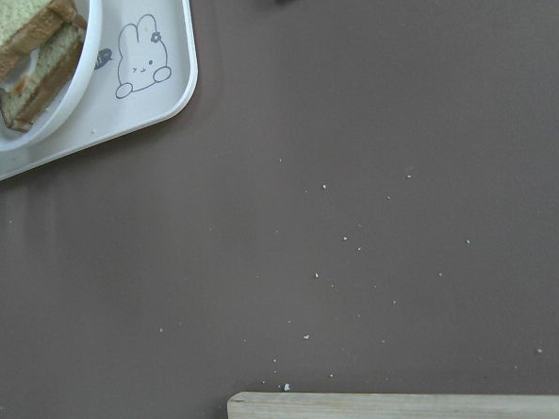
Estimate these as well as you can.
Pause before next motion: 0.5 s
1. Measure how far the spot at (485, 41) and the sandwich near (24, 51) are from each other. In m, please. Format: JSON
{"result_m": 0.335}
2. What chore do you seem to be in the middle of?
Probably cleaning up the table
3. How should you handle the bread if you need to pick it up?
Grip it gently so that it doesn't get squashed or crumble.
4. Straight-line distance, the spot at (448, 389) to the spot at (427, 323)? In m, please. Format: JSON
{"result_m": 0.037}
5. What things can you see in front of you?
Bread pieces, white bowl, tray, crumbs, wooden piece
6. Which lies at a shorter distance from the camera: the sandwich near (24, 51) or the spot at (429, 11)? Format: JSON
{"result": "spot at (429, 11)"}
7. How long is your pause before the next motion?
0.5 seconds
